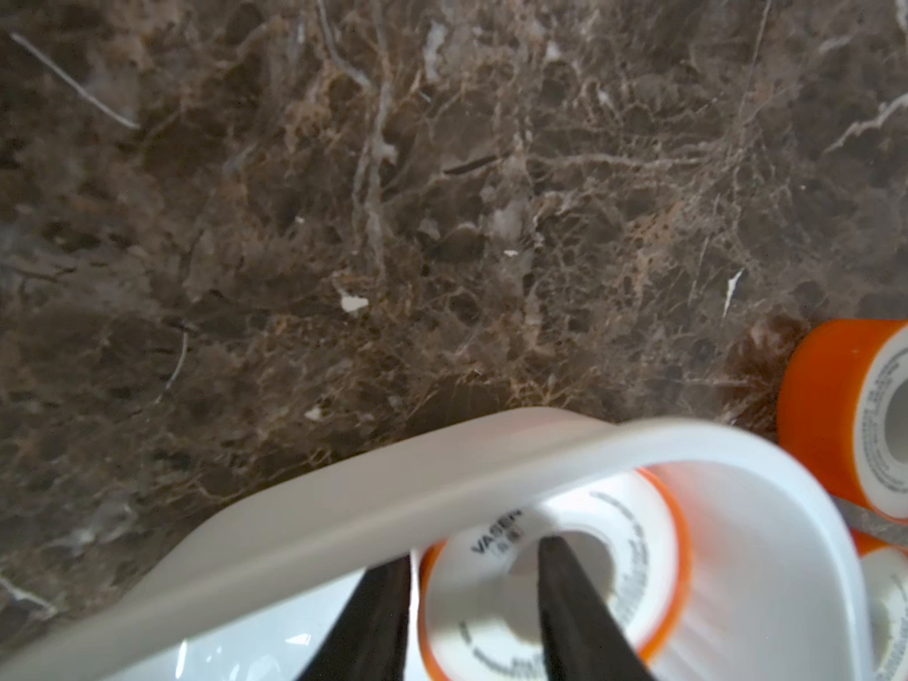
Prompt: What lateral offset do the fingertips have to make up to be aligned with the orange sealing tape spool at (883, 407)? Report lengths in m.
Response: 0.148m to the right.

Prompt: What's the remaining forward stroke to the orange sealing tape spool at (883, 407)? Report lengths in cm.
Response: 5.0cm.

